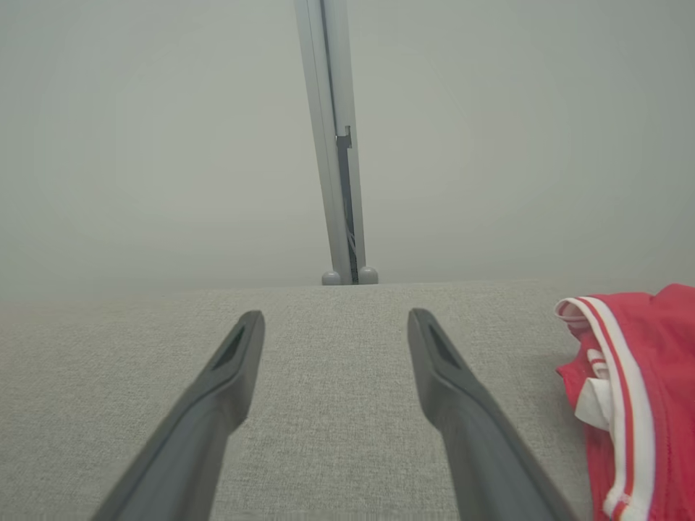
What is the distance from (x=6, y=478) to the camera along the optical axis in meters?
0.203

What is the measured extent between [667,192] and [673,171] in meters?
0.032

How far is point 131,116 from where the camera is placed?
2.041 ft

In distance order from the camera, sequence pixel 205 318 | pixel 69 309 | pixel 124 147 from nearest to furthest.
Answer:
pixel 205 318, pixel 69 309, pixel 124 147

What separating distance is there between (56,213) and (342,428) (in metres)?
0.804

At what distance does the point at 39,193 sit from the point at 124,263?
21.1 cm

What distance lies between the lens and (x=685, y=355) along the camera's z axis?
0.183 metres

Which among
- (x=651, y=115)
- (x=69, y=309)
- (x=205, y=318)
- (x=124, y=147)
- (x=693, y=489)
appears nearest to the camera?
(x=693, y=489)

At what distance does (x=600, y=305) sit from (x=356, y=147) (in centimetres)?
48.0

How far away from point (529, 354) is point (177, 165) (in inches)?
25.11

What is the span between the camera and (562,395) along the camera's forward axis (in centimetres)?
23.7

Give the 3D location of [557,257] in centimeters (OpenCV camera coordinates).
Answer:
(37.6, -0.6, 66.2)

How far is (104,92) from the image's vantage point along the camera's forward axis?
609mm

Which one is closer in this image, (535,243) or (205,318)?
(205,318)

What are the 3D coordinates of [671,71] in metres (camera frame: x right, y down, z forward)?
(0.461, -0.269, 0.529)

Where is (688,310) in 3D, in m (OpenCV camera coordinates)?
(0.192, 0.028, 0.202)

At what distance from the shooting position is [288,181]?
0.648 metres

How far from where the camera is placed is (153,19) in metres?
0.559

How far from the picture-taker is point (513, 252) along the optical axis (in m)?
0.667

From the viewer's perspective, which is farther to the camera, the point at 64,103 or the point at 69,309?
the point at 64,103

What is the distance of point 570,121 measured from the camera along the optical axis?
0.569 meters

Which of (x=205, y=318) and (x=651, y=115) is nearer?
(x=205, y=318)

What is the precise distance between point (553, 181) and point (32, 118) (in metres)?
0.928
